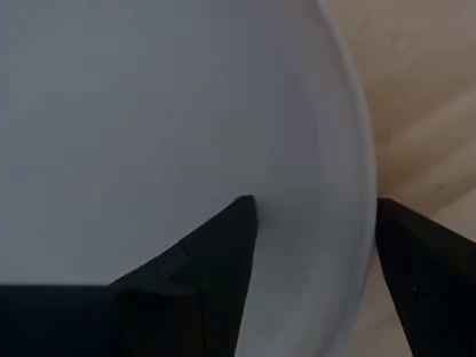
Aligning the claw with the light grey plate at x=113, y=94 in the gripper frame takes 5.7 centimeters to the left and 3.6 centimeters up.
